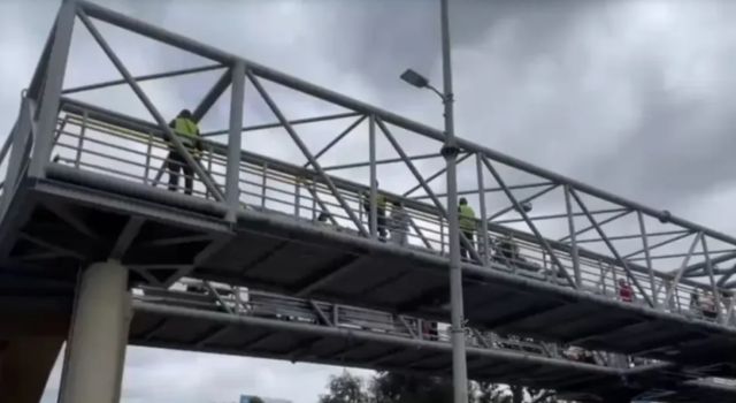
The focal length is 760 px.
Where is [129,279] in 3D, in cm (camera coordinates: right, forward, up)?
(-476, 1509, -155)

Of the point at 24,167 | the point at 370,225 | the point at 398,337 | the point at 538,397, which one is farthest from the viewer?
the point at 538,397

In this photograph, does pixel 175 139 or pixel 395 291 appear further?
pixel 395 291

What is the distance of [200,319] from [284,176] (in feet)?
20.4

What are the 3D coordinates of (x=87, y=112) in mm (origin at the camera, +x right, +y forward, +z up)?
(-4912, 13266, 1563)

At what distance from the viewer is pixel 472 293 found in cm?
1816

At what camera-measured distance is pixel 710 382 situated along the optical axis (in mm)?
32906

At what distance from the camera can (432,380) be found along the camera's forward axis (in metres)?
49.7

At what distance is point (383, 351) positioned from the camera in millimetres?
25547

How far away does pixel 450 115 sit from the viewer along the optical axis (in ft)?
48.9

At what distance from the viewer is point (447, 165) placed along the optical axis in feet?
48.2

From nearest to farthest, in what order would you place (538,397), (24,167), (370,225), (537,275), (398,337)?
(24,167) < (370,225) < (537,275) < (398,337) < (538,397)

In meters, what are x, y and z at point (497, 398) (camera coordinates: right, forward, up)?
(9.89, 57.81, -15.08)

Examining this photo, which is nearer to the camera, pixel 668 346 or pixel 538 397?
pixel 668 346

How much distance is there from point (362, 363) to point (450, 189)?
13.5 m

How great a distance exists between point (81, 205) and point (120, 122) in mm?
2333

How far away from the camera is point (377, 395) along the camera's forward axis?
5756cm

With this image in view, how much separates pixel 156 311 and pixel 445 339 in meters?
10.8

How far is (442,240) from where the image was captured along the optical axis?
17.9 m

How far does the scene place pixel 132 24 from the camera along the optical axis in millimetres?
13922

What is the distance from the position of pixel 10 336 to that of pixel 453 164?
10523 millimetres

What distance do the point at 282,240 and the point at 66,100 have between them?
4.59 meters

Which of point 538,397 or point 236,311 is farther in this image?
point 538,397
